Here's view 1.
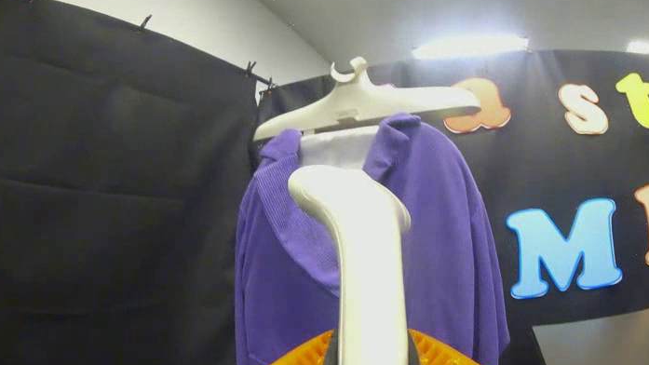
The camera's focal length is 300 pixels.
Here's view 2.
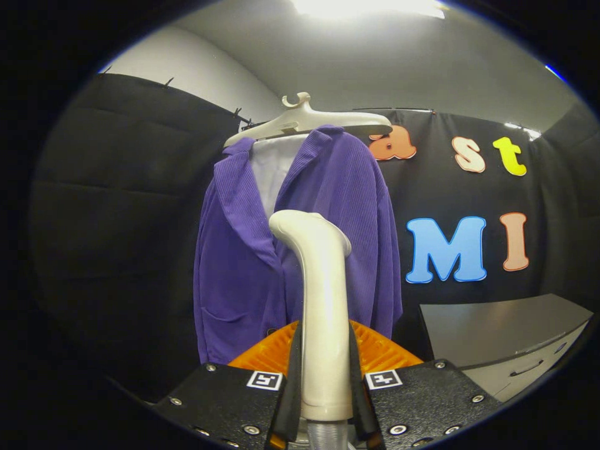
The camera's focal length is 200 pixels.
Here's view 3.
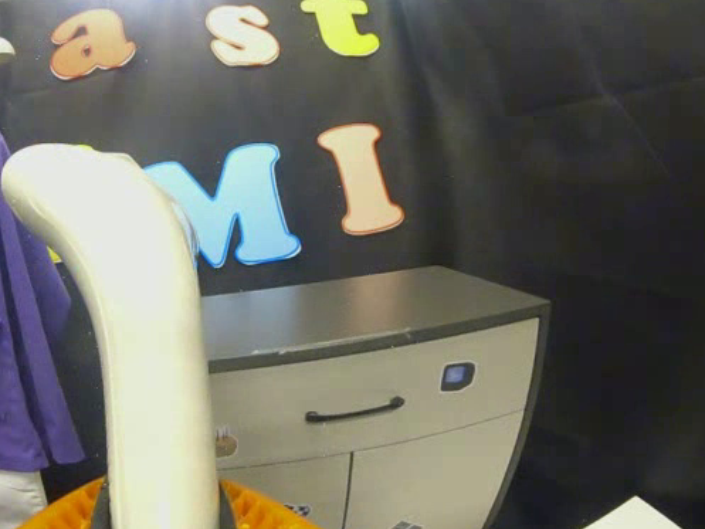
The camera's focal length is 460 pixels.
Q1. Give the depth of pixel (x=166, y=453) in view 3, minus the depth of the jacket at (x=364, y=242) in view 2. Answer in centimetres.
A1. -15.5

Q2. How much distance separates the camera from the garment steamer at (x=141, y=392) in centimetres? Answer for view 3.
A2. 11.4

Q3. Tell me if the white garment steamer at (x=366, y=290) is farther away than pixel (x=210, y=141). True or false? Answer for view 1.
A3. False

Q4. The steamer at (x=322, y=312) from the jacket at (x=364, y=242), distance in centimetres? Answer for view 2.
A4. 17.0

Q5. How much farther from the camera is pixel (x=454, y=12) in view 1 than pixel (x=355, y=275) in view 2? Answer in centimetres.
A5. 182.1

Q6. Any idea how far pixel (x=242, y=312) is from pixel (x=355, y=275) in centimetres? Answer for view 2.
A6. 20.5

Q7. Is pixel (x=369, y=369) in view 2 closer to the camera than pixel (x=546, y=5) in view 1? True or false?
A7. True

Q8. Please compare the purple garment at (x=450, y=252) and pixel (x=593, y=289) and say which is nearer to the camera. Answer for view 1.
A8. purple garment at (x=450, y=252)

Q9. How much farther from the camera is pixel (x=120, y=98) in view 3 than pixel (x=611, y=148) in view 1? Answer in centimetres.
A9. 30.8

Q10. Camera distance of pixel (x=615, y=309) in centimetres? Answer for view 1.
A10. 48.1

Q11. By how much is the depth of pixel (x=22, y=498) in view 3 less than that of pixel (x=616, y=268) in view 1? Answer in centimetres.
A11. 14.2

